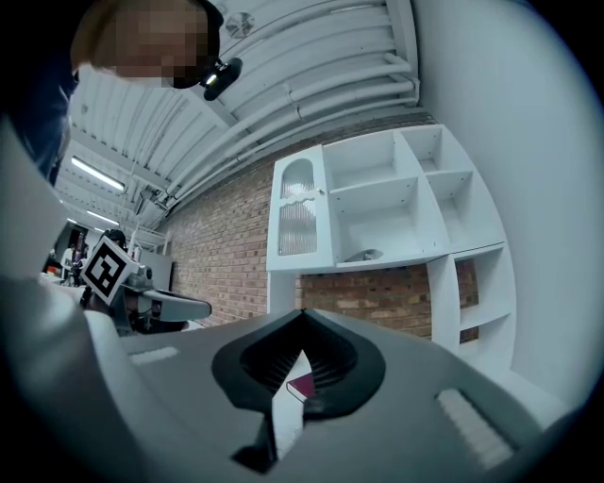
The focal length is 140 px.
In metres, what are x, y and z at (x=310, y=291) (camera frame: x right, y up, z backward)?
(0.037, -0.324, -0.824)

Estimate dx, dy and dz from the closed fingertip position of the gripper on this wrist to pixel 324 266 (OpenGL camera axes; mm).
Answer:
(78, -51, -403)

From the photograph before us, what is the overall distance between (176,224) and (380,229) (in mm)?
3145

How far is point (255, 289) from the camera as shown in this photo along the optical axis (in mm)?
992

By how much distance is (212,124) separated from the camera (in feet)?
4.129

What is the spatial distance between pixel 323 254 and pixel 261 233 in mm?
727

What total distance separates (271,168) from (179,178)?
1441 millimetres

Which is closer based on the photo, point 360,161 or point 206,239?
point 360,161

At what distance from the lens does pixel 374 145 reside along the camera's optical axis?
0.662 m

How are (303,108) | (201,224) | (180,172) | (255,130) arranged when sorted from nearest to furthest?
(303,108), (255,130), (201,224), (180,172)

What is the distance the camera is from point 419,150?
24.43 inches

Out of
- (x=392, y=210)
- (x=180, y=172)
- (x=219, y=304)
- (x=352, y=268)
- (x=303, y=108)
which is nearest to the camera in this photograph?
(x=352, y=268)

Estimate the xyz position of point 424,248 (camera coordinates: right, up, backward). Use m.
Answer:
(0.532, -0.048, -0.527)

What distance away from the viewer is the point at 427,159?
66.1 cm

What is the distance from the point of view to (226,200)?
59.48 inches

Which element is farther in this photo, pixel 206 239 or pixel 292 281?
pixel 206 239

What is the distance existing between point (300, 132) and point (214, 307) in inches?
73.06

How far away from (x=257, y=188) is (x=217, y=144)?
66.2 cm

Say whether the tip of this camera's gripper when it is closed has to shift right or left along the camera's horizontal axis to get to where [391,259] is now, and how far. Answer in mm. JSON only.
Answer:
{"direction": "right", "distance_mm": 300}

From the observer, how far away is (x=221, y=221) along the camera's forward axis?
143.0cm

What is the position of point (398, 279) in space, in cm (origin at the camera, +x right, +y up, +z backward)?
(48.8, -21.7, -64.9)

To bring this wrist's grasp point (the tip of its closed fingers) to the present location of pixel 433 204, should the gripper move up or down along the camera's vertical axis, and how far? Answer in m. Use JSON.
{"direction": "up", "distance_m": 0.179}

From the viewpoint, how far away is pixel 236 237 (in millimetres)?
1239

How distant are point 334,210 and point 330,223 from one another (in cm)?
15.7

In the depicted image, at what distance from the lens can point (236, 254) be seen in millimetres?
1176

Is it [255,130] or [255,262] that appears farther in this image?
[255,130]

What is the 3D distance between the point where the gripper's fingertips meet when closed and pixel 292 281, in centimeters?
70.1
